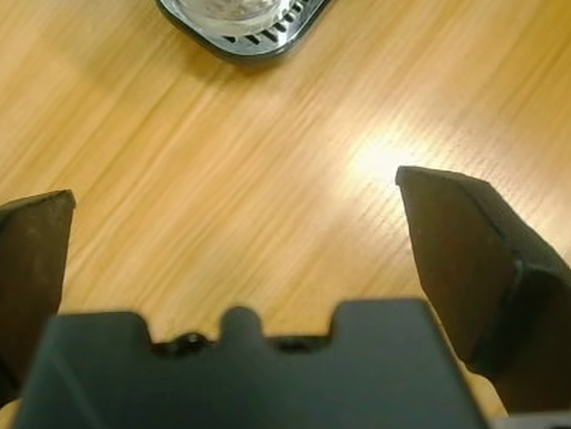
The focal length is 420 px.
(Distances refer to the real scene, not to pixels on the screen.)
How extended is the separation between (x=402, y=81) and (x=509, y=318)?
0.168 m

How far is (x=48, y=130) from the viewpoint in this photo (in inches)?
8.11

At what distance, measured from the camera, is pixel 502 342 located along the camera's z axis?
0.280 ft

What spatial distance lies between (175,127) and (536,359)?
18.1cm

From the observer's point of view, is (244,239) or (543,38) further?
(543,38)

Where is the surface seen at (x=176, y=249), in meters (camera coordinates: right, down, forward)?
(-0.055, 0.017, 0.206)

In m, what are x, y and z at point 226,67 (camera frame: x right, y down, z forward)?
(-0.031, -0.077, 0.218)

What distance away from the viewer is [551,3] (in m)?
0.236

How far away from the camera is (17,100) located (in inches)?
8.11

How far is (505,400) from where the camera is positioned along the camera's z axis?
8.7 centimetres

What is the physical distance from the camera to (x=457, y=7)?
23.1cm

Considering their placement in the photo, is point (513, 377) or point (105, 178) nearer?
point (513, 377)

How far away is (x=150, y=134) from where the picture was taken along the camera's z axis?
0.691ft

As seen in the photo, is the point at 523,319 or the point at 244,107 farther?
the point at 244,107

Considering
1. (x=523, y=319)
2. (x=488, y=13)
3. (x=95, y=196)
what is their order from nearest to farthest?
(x=523, y=319), (x=95, y=196), (x=488, y=13)

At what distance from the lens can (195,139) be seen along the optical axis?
0.212m

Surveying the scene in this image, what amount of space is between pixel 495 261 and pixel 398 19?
7.23 inches

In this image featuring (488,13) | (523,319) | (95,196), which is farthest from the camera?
(488,13)

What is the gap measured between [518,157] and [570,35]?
0.072m

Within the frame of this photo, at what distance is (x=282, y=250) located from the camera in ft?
0.691

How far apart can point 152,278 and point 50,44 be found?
0.445 ft

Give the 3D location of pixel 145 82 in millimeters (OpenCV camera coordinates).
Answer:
(-73, -69, 213)

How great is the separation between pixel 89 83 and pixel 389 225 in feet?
0.561
